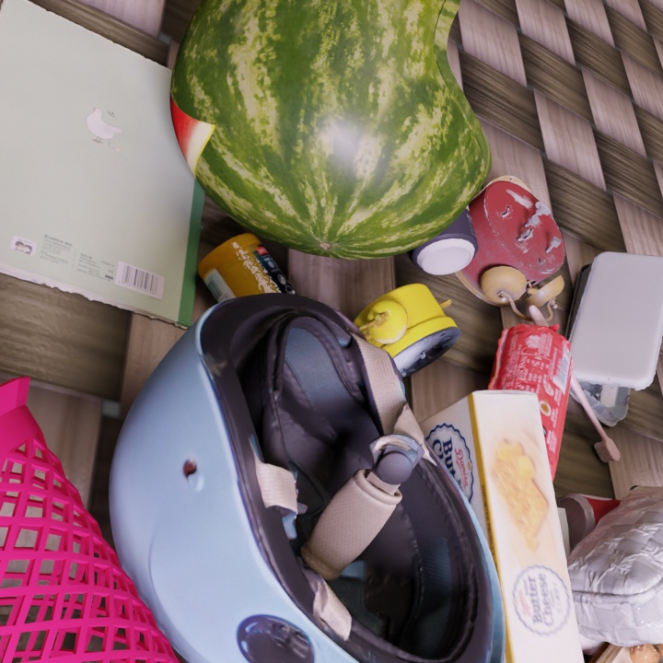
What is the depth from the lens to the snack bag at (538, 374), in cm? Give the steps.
Opposite edges: (519, 324), (553, 476)
True size across the view: about 14.0 cm
Size in the image = sqrt((553 - 519)^2 + (476 - 324)^2) = 156 px
Focal length: about 840 px
Distance from the camera = focal length * true size / size in the image = 840 * 14.0 / 156 = 75.4 cm
